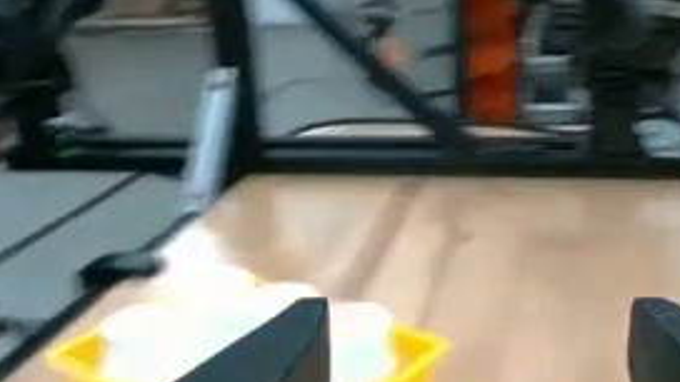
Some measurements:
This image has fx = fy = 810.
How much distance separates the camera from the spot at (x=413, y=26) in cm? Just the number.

322.1

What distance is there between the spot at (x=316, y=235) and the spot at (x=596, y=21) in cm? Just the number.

25.9

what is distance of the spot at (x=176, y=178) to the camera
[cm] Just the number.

82.3

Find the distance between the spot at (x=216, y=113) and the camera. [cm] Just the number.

76.4

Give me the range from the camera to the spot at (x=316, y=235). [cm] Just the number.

62.3

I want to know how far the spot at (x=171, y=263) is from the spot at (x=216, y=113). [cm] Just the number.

20.9

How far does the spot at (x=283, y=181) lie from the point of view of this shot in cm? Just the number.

76.1

